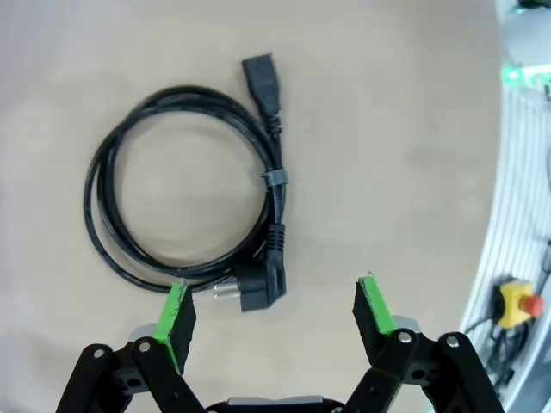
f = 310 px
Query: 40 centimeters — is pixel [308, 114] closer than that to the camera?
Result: Yes.
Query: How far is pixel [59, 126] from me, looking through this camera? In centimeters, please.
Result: 20.6 centimeters.
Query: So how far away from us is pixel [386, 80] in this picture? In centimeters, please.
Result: 24.9 centimeters.
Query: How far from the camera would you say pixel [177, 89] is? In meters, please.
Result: 0.217 meters.
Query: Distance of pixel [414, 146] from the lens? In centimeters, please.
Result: 26.1 centimeters.
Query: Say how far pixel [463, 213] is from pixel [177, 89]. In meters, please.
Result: 0.291 meters.
